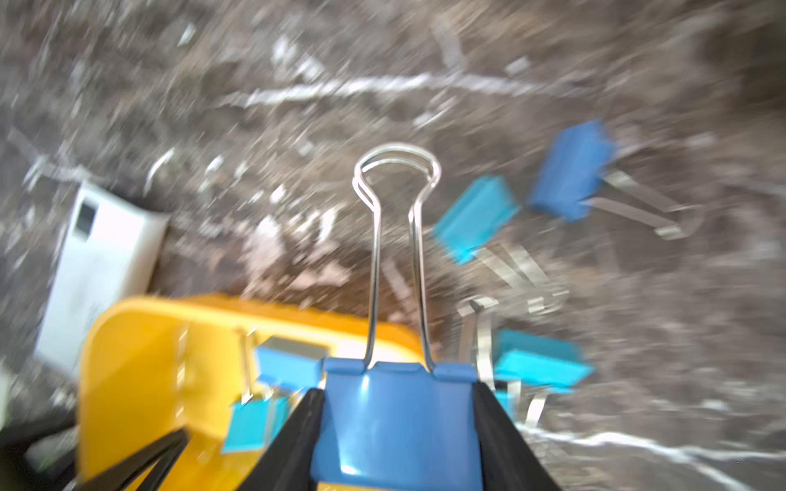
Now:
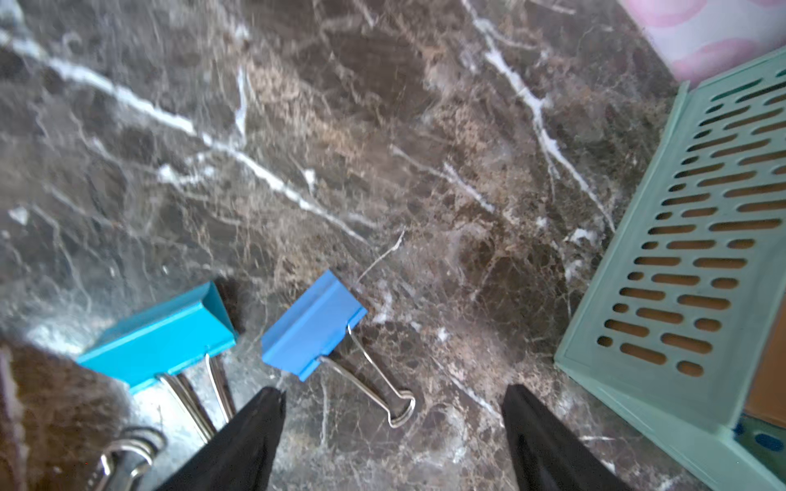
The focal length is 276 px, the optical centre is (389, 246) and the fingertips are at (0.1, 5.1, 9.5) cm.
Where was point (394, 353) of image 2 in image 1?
[654, 176]
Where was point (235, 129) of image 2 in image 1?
[446, 66]
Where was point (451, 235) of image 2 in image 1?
[670, 44]
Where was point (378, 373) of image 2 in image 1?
[646, 198]
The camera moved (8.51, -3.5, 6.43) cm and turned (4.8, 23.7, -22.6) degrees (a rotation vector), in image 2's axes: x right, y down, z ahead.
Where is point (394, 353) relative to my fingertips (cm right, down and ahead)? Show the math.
Same point in image 1: (654, 176)
Lens distortion: small
Corrected for the turn = (654, 176) rotated by (-4.8, -23.7, 22.6) degrees = (492, 276)
Disparity in x = 492 - 394 = 98 px
Pixels from centre = 492 - 389 = 103 px
Depth = (focal length * move right - pixels from centre * move ahead) / disparity = (276 * 8.51 - 103 * 6.43) / 98 = (2348.76 - 662.29) / 98 = 1686.47 / 98 = 17.2 cm
Right of the camera ≈ 0.3 cm
Down from the camera ≈ 6.3 cm
From the fingertips = (right, down, depth) - fingertips = (0.3, 6.3, 17.2) - (0.1, 5.1, 9.5) = (0.2, 1.2, 7.7) cm
Is that point where the fingertips would close? no
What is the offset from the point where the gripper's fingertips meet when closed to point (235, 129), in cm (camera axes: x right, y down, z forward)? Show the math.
Same point in image 1: (446, 66)
Lens distortion: small
Corrected for the turn = (446, 66) rotated by (-4.8, -23.7, 22.6) degrees = (389, 115)
Disparity in x = 389 - 235 = 154 px
Pixels from centre = 389 - 389 = 0 px
Depth = (focal length * move right - pixels from centre * move ahead) / disparity = (276 * 8.51 - 0 * 6.43) / 154 = (2348.76 - 0) / 154 = 2348.76 / 154 = 15.3 cm
Right of the camera ≈ -8.6 cm
Down from the camera ≈ -6.0 cm
From the fingertips = (right, down, depth) - fingertips = (-8.6, -6.0, 15.3) - (0.1, 5.1, 9.5) = (-8.7, -11.1, 5.8) cm
Is that point where the fingertips would close? no
